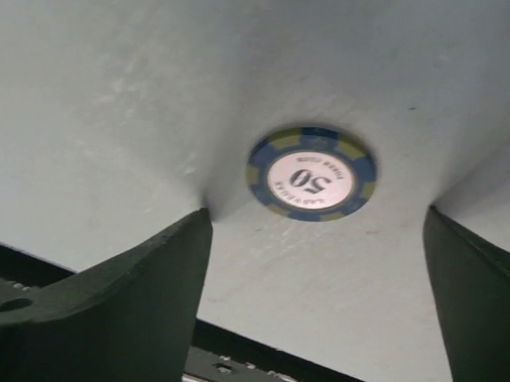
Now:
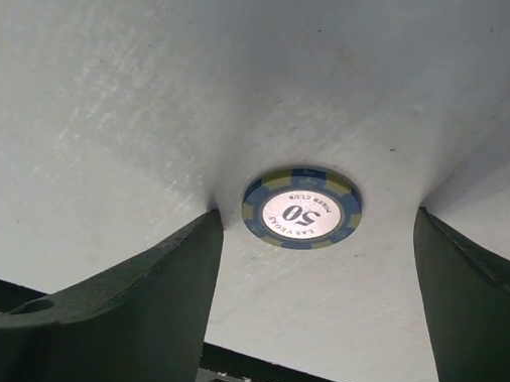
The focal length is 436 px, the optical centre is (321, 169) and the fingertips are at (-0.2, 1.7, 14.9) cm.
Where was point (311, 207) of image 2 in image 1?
[321, 171]
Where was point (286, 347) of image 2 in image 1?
[292, 332]
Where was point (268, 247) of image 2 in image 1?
[274, 218]
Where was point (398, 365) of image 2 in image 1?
[410, 358]
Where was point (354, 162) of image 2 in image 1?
[369, 122]
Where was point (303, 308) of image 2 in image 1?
[311, 290]
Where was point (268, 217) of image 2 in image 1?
[274, 182]
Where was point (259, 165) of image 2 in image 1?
[266, 122]
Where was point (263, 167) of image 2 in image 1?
[270, 124]
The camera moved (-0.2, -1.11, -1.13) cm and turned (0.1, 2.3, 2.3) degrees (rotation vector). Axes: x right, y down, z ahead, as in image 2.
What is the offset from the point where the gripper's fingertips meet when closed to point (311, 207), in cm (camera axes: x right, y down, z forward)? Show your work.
Match in image 1: (321, 171)
Lens distortion: small
Corrected for the turn = (321, 171) rotated by (-0.1, -2.3, -2.3) degrees = (304, 172)
Disparity in y = 172 - 207 = -35 px
Pixels from centre = 172 - 169 = 3 px
Depth = (focal length · move down - pixels from centre · move ahead) / disparity = (436 · (-1.11) - 3 · (-1.13)) / (-35) = (-483.96 - (-3.39)) / (-35) = -480.57 / (-35) = 13.7 cm
Right of the camera = (x - centre x) · depth / focal length = (311 - 321) · 13.7 / 436 = -0.3 cm
Down from the camera = (y - centre y) · depth / focal length = (207 - 169) · 13.7 / 436 = 1.2 cm
Offset = (right, down, depth) - fingertips = (-0.3, 1.2, 13.7) - (-0.2, 1.7, 14.9) = (-0.1, -0.5, -1.2) cm
Would closing now pinch that exact spot? maybe
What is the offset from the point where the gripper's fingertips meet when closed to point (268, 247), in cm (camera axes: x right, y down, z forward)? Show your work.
Match in image 1: (274, 218)
Lens distortion: small
Corrected for the turn = (274, 218) rotated by (-0.1, -2.3, -2.3) degrees = (258, 221)
Disparity in y = 221 - 247 = -26 px
Pixels from centre = 221 - 169 = 52 px
Depth = (focal length · move down - pixels from centre · move ahead) / disparity = (436 · (-1.11) - 52 · (-1.13)) / (-26) = (-483.96 - (-58.76)) / (-26) = -425.2 / (-26) = 16.4 cm
Right of the camera = (x - centre x) · depth / focal length = (268 - 321) · 16.4 / 436 = -2.0 cm
Down from the camera = (y - centre y) · depth / focal length = (247 - 169) · 16.4 / 436 = 2.9 cm
Offset = (right, down, depth) - fingertips = (-2.0, 2.9, 16.4) - (-0.2, 1.7, 14.9) = (-1.8, 1.2, 1.5) cm
Would closing now pinch that exact spot? no
